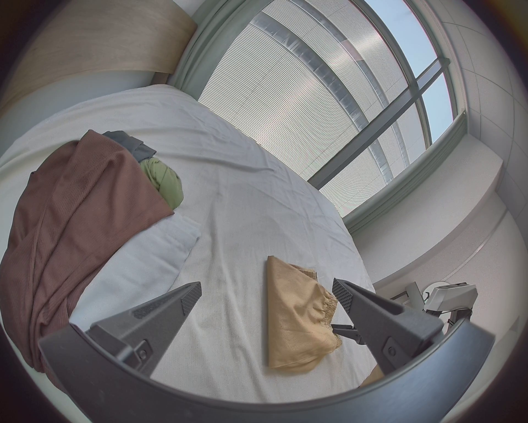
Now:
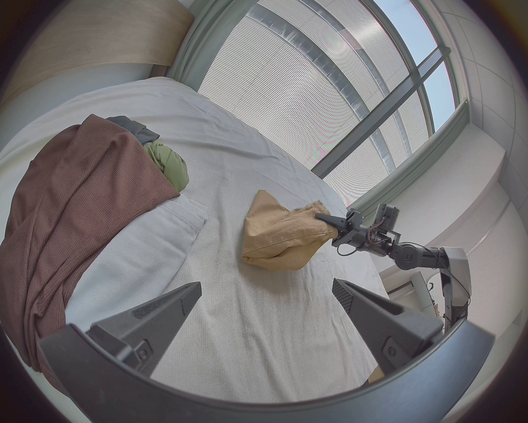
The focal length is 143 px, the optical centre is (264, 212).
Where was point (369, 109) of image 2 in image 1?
[368, 119]
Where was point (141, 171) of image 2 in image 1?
[137, 191]
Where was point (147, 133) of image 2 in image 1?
[144, 149]
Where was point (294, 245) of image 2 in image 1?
moved
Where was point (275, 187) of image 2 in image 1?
[269, 201]
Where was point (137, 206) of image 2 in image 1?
[134, 226]
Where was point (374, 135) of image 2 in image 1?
[373, 145]
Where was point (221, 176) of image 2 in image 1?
[215, 191]
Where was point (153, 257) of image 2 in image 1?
[148, 274]
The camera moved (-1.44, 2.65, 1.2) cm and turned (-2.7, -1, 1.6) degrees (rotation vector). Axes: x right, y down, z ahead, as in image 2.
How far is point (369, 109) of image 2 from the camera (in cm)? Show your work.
Match in image 1: (368, 119)
Lens distortion: too large to triangulate
Depth ≈ 99.0 cm
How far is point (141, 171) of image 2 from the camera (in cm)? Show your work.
Match in image 1: (137, 191)
Lens distortion: too large to triangulate
Depth ≈ 18.1 cm
